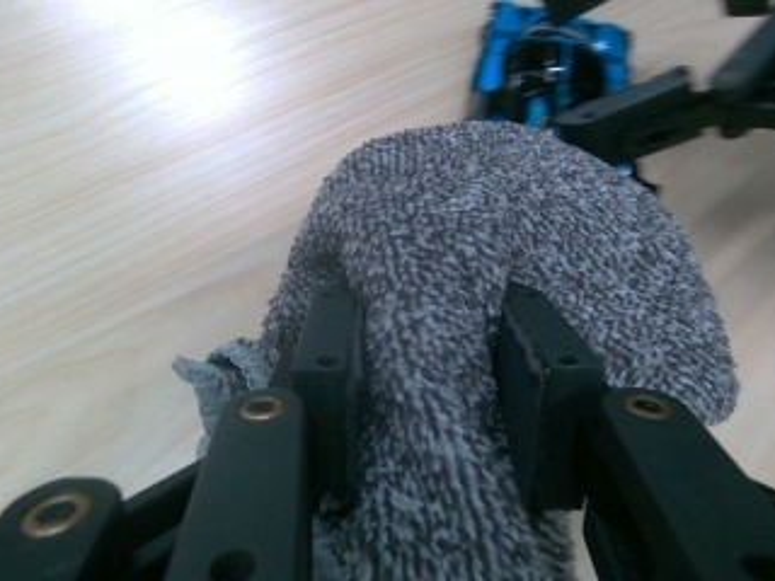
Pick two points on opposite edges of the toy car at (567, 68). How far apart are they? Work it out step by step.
Real size ≈ 6.1 cm
Opposite edges: (481, 58), (628, 76)
Size in pixels = sqrt((628 - 481)^2 + (76 - 58)^2) = 148 px
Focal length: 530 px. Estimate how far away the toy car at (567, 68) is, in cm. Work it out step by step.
Distance from the camera = focal length * real size / size in pixels = 530 * 6.1 / 148 = 21.8 cm
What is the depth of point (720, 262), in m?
0.201
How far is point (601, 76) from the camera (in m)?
0.203
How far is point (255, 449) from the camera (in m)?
0.061
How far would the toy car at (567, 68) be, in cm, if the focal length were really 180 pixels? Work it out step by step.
Distance from the camera = focal length * real size / size in pixels = 180 * 6.1 / 148 = 7.4 cm
